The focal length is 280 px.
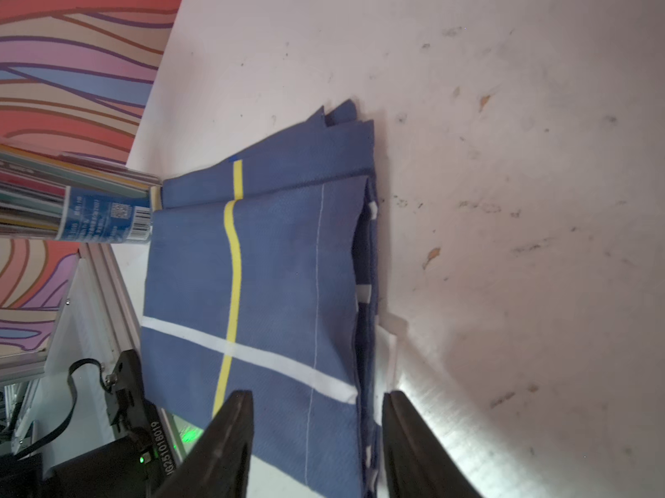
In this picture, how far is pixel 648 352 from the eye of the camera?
0.293ft

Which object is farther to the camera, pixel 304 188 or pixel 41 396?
pixel 41 396

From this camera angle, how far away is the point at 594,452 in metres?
0.09

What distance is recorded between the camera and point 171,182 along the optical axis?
0.25 m

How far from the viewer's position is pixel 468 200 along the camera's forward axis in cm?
11.9

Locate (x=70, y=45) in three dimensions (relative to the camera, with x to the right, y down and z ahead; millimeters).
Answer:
(-271, -196, 278)

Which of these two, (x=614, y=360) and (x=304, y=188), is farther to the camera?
(x=304, y=188)

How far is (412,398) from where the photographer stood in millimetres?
126

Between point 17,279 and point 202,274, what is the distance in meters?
0.39

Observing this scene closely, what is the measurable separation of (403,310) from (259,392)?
9.7 centimetres

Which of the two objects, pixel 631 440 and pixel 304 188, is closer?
pixel 631 440

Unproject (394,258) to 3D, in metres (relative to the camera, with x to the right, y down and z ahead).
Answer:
(0.029, 0.004, 0.135)

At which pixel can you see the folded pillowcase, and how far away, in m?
(274,281), 0.163 m

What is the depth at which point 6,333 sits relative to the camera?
0.41 meters

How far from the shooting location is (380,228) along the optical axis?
0.14 m

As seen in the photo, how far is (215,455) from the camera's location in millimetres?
65

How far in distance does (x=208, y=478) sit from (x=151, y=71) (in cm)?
41.0

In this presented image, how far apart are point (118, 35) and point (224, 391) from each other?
0.36m
